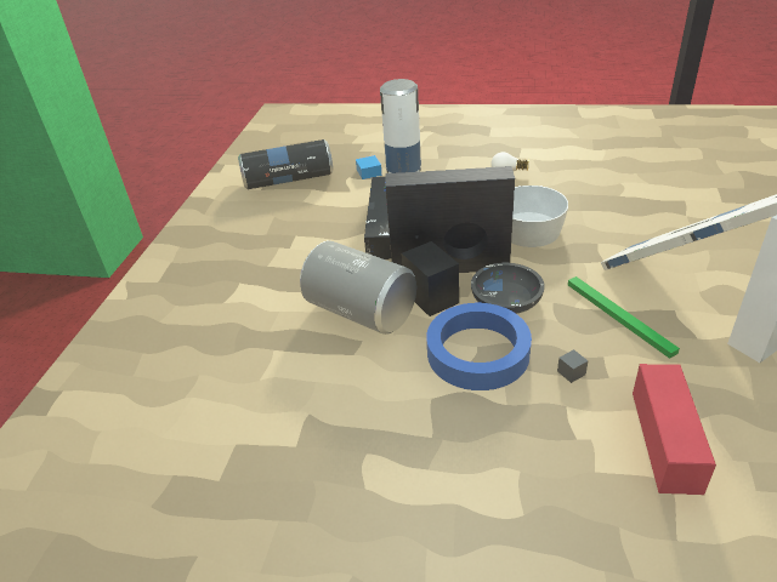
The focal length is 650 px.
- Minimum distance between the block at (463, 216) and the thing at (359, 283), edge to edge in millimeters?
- around 35 millimetres
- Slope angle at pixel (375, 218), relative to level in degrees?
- around 0°
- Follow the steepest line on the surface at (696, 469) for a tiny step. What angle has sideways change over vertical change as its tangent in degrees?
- around 2°
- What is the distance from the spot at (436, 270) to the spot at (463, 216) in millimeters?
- around 79 millimetres
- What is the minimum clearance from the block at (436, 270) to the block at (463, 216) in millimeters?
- around 10 millimetres
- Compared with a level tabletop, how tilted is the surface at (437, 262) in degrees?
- around 0°
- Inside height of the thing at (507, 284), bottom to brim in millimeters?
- around 18 millimetres
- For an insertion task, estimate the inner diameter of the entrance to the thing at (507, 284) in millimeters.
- around 71 millimetres
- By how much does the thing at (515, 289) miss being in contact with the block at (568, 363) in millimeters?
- around 78 millimetres
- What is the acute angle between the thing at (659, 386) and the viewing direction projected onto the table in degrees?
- around 9°
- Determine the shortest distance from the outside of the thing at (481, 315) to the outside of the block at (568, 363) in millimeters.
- around 28 millimetres
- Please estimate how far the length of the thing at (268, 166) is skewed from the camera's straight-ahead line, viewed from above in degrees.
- around 79°
